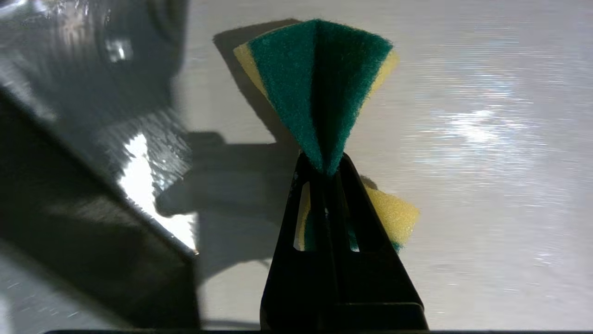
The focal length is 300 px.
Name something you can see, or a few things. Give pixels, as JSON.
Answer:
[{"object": "board", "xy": [463, 185]}, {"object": "sponge", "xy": [320, 87]}]

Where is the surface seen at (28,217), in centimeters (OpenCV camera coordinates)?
(-21.2, 3.8, 23.5)

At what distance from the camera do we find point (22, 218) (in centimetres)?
23.0

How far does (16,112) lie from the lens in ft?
1.082

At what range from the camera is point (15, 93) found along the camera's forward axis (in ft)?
1.076

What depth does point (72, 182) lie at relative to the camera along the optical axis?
325 millimetres

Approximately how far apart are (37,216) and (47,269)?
0.197 ft

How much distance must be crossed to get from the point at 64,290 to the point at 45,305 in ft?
0.041

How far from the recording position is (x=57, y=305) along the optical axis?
20.4 centimetres

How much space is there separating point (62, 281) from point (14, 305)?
0.083 ft

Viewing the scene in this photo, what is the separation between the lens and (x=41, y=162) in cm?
31.0

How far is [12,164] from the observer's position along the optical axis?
0.908 feet

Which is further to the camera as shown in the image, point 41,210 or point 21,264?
point 41,210

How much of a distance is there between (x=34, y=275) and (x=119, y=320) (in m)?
0.069

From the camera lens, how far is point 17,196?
24.7 cm

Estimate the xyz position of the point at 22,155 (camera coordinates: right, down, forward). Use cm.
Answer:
(-27.4, -1.5, 29.7)

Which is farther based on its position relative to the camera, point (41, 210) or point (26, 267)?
point (41, 210)
